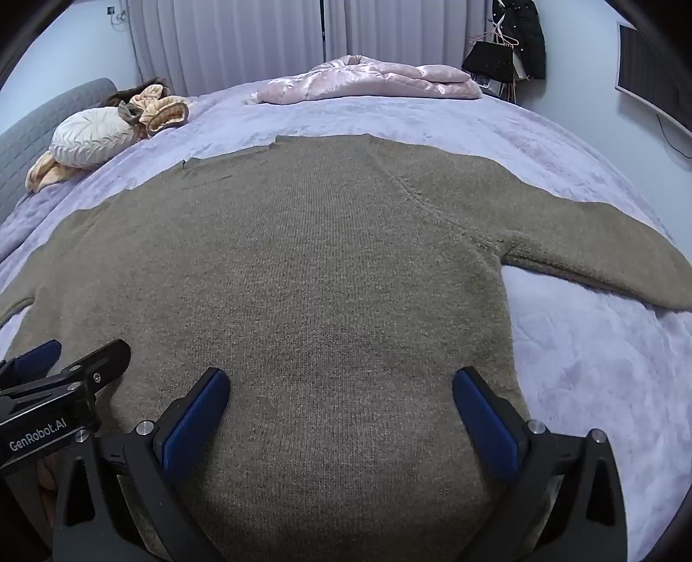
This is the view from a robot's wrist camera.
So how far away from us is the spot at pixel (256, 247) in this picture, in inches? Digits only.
5.7
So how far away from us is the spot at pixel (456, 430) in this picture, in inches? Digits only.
3.1
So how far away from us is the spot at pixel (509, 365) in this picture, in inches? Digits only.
3.5
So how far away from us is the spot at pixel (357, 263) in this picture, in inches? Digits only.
5.1
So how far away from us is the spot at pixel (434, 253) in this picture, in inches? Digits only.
5.2
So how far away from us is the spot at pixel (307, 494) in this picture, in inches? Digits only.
2.6
